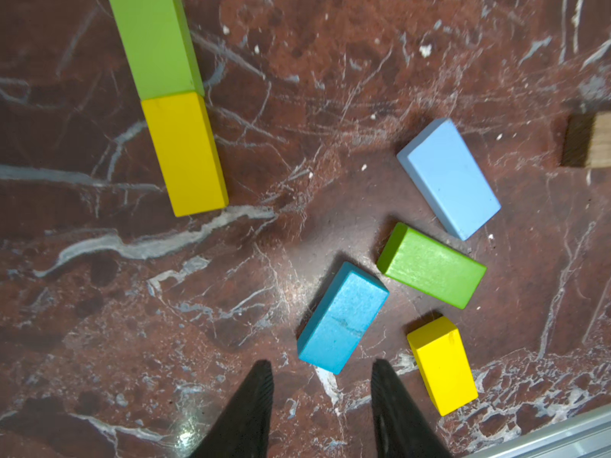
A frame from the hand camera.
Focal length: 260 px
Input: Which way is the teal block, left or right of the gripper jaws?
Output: Right.
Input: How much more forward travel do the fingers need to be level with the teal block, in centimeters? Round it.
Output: Around 5 centimeters.
